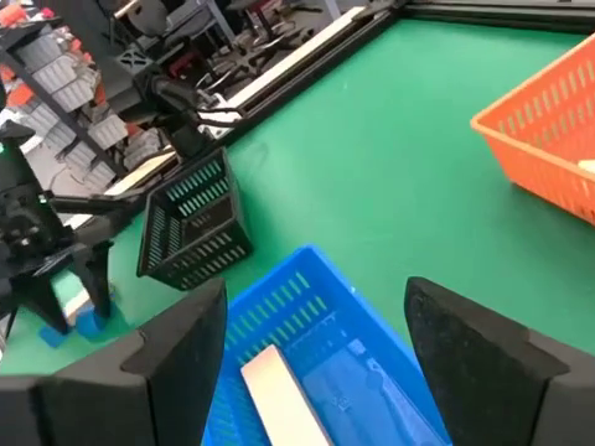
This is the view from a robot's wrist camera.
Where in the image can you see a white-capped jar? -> not in frame
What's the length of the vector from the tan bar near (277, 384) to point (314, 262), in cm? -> 7.9
